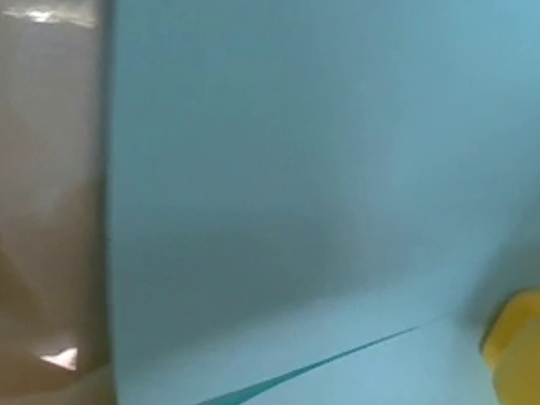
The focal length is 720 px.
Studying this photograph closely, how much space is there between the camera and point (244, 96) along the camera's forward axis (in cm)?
8.6

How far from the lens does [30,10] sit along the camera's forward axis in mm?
69

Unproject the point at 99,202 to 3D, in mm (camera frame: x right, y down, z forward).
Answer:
(-18, 0, 80)

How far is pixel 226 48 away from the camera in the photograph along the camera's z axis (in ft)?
0.271

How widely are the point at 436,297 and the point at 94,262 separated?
0.063m

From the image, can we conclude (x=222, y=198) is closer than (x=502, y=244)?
Yes

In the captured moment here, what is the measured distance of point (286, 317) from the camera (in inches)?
4.03

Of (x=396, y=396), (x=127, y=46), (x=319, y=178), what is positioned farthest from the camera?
(x=396, y=396)

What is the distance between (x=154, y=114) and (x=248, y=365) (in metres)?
0.039

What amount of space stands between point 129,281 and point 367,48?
4.2 centimetres

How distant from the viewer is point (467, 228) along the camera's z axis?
120mm

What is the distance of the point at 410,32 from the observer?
3.84 inches

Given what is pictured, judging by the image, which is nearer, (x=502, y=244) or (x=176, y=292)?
(x=176, y=292)

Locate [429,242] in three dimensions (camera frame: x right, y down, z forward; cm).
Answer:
(2.6, 0.7, 11.5)

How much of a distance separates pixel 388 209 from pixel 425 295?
2.1cm

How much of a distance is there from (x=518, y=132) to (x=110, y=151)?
0.238ft

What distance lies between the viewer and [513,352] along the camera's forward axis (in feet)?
0.390

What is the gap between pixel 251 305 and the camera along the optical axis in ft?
0.321

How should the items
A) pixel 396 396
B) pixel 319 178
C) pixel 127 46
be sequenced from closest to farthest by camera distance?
pixel 127 46 → pixel 319 178 → pixel 396 396

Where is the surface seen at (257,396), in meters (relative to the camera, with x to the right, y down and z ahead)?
(-0.002, 0.028, 0.104)

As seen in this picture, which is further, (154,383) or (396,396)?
(396,396)

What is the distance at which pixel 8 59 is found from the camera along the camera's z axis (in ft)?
0.229
